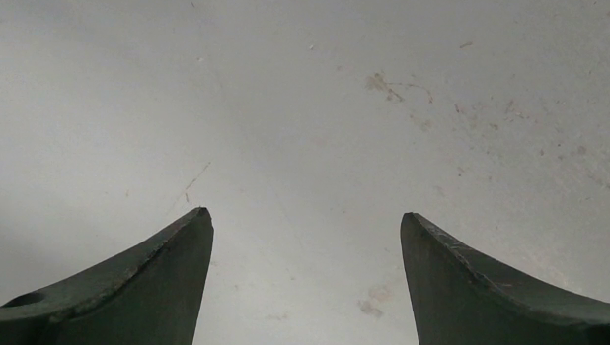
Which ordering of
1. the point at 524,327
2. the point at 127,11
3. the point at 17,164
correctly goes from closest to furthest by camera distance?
the point at 524,327, the point at 127,11, the point at 17,164

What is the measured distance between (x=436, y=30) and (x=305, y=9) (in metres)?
0.077

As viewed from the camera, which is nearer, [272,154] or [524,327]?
[524,327]

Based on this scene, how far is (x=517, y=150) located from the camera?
264 mm

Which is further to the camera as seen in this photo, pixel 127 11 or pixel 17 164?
pixel 17 164

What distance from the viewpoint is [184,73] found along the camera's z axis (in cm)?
25.0

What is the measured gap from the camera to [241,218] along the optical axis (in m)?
0.275

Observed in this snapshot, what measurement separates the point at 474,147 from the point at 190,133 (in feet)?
0.579

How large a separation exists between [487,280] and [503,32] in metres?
0.206

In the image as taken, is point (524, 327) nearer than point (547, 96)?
Yes

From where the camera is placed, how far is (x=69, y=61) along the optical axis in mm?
248

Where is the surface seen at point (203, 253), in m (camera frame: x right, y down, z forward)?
(-0.034, 0.027, 0.143)

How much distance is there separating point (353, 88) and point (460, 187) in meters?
0.094

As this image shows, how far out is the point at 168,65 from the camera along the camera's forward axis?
24.9cm

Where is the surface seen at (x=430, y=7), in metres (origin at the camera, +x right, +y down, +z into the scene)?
(0.072, -0.095, 0.242)

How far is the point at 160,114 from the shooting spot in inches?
10.10

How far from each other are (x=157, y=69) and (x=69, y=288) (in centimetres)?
19.2

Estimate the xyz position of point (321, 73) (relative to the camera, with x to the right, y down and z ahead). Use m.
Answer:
(0.010, -0.059, 0.251)

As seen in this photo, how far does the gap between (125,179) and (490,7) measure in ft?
0.796

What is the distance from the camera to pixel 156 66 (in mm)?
249

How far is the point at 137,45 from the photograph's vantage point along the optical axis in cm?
24.6

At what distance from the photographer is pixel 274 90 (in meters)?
0.253

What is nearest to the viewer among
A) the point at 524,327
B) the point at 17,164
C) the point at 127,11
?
the point at 524,327
